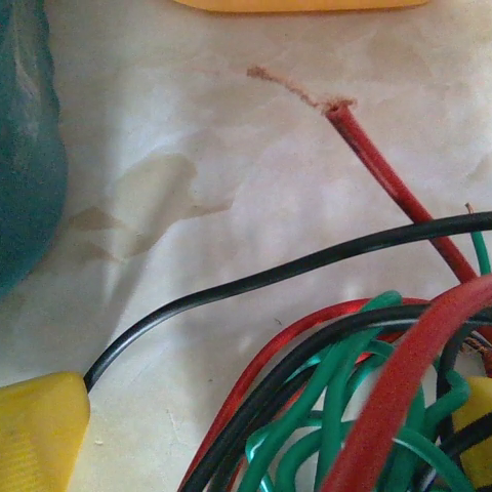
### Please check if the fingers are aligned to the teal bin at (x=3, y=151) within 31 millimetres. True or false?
false

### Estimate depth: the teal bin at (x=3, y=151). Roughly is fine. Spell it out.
seventy-two millimetres

